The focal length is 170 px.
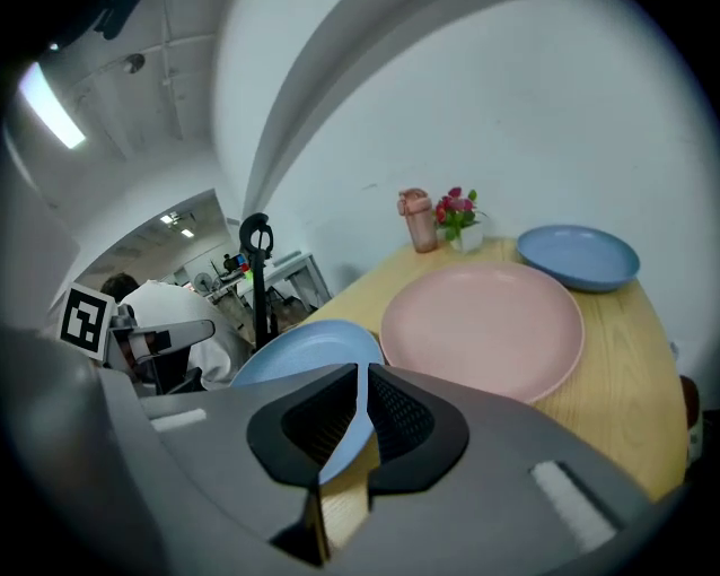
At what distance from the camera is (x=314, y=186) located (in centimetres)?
79.1

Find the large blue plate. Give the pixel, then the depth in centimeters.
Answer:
[298, 345], 27.7 centimeters

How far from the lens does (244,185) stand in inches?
45.42

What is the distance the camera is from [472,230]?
33.2cm

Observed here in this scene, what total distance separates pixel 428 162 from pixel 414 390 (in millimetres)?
530

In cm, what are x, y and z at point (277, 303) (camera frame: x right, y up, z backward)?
(-142.9, -27.1, -274.5)

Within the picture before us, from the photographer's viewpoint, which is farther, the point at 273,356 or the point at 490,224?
the point at 490,224

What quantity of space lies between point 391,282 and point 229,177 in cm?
232.4

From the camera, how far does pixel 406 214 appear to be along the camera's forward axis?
408 mm

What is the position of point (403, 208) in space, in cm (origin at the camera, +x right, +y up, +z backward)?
(11.2, 20.4, -40.1)

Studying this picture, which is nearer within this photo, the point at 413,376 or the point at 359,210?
the point at 413,376

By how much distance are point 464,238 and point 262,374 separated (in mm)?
477

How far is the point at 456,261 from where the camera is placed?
14.03 inches

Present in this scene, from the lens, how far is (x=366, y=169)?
20.97 inches

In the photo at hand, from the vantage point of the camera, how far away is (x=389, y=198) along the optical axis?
1.769ft

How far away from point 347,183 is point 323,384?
28.87 inches

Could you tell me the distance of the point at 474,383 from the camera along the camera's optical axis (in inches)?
5.70

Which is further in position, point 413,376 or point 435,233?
point 435,233
